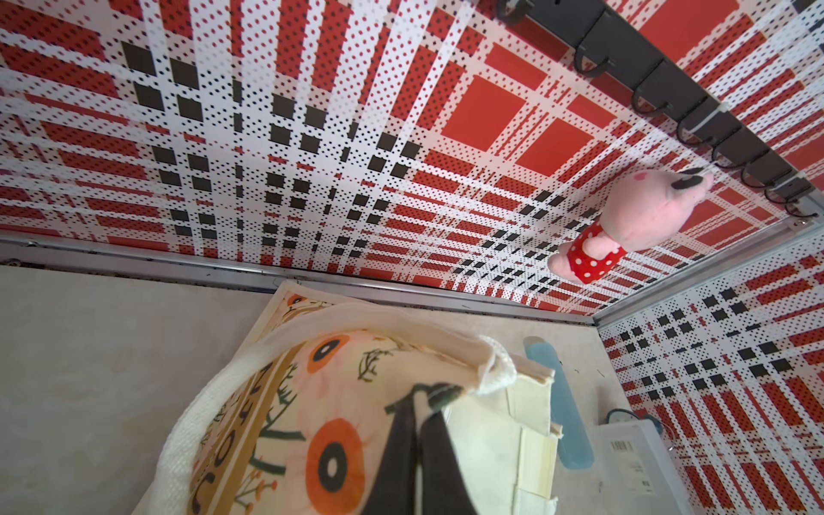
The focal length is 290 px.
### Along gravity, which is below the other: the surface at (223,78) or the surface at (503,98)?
The surface at (223,78)

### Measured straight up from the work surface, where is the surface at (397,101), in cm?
31.5 centimeters

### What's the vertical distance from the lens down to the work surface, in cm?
45.8 centimeters

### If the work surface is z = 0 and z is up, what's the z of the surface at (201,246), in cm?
0.0 centimeters

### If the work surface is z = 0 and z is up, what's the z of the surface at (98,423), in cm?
0.0 centimeters

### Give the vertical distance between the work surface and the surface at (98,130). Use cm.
17.8 centimeters

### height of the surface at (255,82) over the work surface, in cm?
28.2 centimeters

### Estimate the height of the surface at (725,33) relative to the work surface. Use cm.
49.5 centimeters

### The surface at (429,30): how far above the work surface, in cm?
38.2 centimeters

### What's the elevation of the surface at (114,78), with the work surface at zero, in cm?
24.0 centimeters

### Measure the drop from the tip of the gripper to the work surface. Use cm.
36.2 centimeters

